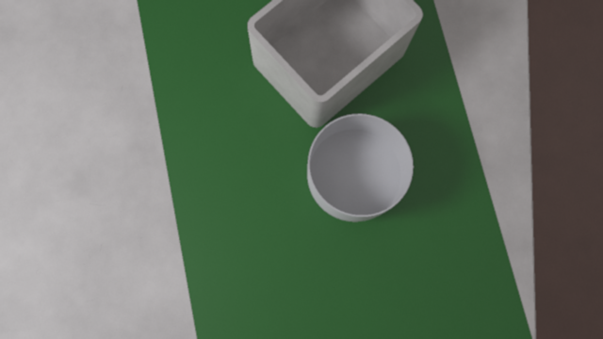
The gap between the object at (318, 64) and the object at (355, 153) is 0.5 inches.
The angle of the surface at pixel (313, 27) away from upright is 90 degrees.
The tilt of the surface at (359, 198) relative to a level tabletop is 0 degrees.
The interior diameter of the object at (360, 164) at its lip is 3.5 inches.
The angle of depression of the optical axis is 78 degrees.
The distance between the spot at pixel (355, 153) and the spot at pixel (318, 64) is 3.8 inches.
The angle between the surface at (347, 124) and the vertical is 2 degrees.
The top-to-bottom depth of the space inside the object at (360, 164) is 1.7 inches.
